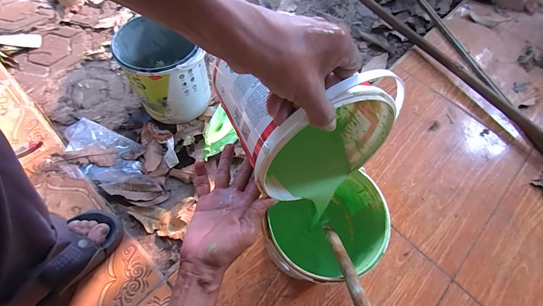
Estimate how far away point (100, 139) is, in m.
0.613
